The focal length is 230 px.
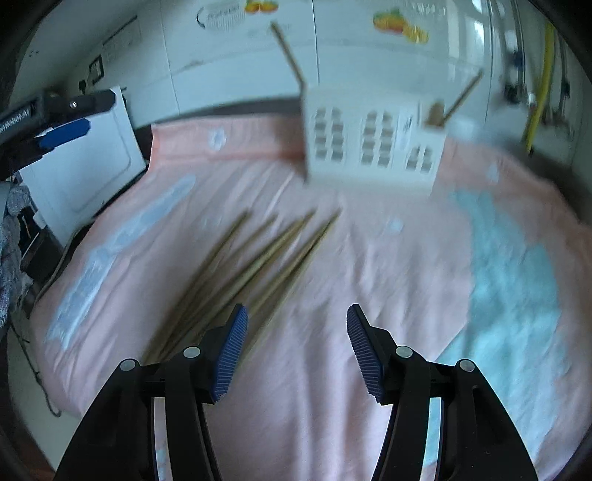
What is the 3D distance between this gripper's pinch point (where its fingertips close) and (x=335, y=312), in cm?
6.6

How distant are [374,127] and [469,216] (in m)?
0.189

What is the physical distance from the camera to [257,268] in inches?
8.76

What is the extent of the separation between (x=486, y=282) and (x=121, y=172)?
68.5 cm

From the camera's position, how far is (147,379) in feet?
0.203

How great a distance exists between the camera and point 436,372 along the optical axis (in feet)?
0.213

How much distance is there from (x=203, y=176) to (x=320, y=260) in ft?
0.961

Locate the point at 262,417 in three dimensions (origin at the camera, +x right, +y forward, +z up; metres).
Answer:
(-0.023, 0.130, -0.118)

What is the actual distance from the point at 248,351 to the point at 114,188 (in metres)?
0.489

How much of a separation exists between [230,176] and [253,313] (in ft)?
0.881

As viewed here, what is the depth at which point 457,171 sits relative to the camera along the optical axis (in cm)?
32.6

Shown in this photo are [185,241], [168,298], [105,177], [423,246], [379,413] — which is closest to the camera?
[379,413]

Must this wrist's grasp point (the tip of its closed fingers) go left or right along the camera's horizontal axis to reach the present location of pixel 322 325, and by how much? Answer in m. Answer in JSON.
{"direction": "right", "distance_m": 0.021}

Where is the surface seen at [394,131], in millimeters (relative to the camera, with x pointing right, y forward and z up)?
(120, 229, 146)

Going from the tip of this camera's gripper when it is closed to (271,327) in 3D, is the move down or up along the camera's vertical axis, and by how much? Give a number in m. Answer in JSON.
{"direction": "down", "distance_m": 0.026}

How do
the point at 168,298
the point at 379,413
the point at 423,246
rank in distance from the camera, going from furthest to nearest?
the point at 423,246 → the point at 168,298 → the point at 379,413

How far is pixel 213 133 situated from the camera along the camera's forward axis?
409 mm

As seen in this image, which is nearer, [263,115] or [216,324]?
[216,324]

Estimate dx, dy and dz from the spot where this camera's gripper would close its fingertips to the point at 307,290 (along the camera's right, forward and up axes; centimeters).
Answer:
(1.0, 7.4, 0.2)

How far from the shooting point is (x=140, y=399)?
2.04 inches

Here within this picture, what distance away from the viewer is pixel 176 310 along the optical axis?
0.642ft

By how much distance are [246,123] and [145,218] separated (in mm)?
255

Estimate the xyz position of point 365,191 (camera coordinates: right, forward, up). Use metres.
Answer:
(0.098, 0.301, 0.084)

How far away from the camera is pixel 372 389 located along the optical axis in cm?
7.2

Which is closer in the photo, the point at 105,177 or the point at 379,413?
the point at 379,413

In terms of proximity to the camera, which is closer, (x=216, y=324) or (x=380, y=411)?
(x=380, y=411)

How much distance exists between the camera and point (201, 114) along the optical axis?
0.402 meters
